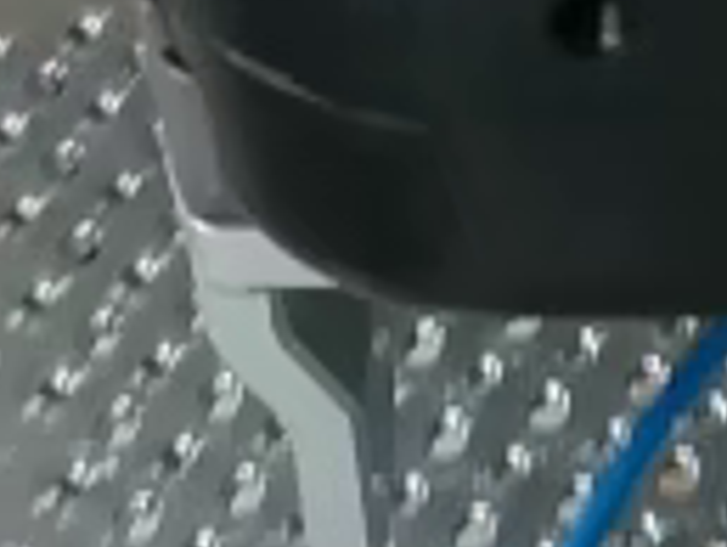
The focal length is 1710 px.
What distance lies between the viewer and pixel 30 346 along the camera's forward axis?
34.5 cm

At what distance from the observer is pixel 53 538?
1.065 feet

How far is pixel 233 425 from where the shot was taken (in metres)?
0.331

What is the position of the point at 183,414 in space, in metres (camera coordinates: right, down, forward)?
(-0.034, 0.027, 0.334)

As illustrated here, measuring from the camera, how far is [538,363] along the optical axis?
331 millimetres

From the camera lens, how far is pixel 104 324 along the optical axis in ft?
1.135

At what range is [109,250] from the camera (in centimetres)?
35.3

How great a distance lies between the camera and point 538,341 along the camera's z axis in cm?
33.3

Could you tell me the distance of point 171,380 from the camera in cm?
33.8

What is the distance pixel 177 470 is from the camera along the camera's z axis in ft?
1.078
